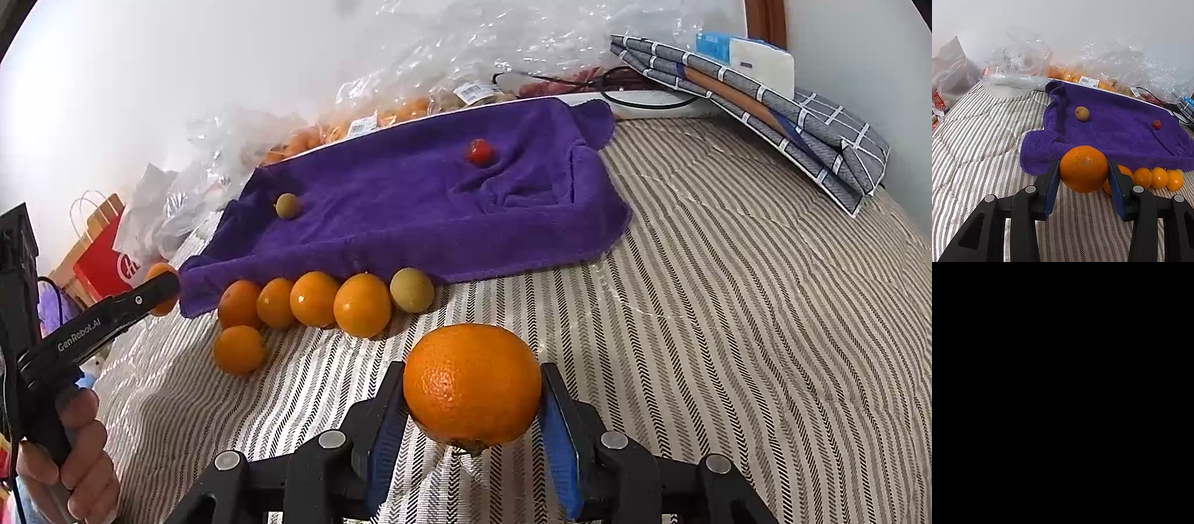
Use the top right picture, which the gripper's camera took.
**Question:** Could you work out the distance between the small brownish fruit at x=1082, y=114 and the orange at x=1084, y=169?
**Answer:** 0.165 m.

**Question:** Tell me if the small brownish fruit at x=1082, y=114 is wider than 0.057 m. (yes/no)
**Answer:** No.

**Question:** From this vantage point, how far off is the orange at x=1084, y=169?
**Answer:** 0.101 m.

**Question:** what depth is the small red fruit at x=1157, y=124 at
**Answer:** 0.320 m.

